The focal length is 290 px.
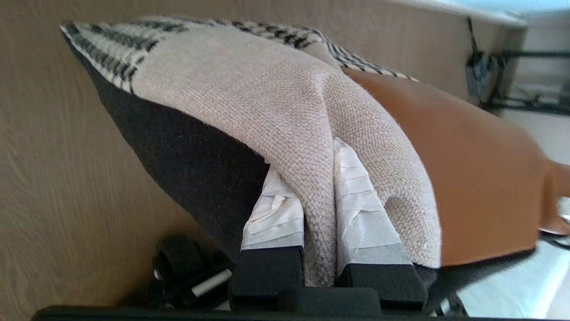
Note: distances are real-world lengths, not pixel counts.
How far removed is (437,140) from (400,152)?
0.09m

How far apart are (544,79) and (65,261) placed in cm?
219.3

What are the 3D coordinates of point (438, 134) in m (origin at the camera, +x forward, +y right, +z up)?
(0.211, 0.111, 0.021)

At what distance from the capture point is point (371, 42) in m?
0.88

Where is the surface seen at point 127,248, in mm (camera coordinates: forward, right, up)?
(576, -319, -171)

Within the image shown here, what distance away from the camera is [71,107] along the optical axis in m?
0.46

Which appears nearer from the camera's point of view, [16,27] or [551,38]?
[16,27]

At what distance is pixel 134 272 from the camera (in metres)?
0.60

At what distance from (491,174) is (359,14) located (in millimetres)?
736

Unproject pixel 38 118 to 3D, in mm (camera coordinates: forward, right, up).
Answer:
(437, -378, 69)

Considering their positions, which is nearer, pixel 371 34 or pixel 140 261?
pixel 140 261

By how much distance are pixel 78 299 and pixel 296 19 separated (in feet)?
2.40

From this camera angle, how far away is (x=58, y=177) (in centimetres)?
47.0

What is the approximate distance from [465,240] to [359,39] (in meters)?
0.78

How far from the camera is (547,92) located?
158.1 cm

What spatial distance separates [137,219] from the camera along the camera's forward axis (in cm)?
57.7

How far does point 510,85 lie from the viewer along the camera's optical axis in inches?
67.03

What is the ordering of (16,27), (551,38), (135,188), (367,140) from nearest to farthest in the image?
(367,140)
(16,27)
(135,188)
(551,38)

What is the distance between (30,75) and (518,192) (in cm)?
59.8

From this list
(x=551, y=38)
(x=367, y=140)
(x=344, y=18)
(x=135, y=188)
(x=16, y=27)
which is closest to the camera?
(x=367, y=140)

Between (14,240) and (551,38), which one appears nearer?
(14,240)

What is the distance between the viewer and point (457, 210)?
0.19 metres

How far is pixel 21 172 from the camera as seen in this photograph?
0.44 meters
